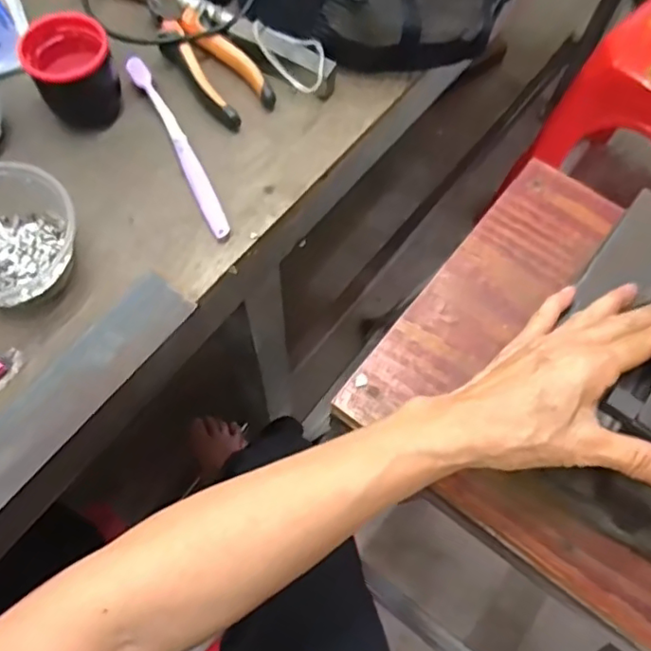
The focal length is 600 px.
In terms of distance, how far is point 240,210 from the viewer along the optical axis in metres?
0.478

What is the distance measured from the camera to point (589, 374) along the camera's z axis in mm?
321

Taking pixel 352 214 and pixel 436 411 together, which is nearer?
pixel 436 411

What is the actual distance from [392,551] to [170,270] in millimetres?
762

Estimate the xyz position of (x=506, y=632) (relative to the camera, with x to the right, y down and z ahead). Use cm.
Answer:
(30.3, 51.2, 95.8)

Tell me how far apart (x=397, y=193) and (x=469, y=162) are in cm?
17.4

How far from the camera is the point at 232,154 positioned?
0.503 meters

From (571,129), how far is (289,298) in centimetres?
54.6

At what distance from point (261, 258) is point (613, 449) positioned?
11.85 inches

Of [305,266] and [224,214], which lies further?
[305,266]

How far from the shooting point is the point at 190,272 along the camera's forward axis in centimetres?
45.5

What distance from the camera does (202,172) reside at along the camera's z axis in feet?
1.607

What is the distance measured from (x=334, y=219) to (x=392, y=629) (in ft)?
2.612

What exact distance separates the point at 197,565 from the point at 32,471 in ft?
0.546

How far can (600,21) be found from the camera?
1.208 m

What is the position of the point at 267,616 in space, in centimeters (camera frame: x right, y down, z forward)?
(-5.2, 26.3, 51.8)

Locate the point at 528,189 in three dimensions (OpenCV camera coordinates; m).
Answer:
(0.179, -0.120, 0.542)

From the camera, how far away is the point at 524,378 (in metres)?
0.329

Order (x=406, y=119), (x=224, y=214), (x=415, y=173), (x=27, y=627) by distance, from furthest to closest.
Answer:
(x=415, y=173) > (x=406, y=119) > (x=224, y=214) > (x=27, y=627)

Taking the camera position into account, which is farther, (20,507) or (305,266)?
(305,266)

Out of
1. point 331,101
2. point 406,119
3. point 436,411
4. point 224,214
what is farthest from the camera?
point 406,119

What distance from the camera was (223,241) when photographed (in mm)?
466

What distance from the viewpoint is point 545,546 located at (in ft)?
1.351
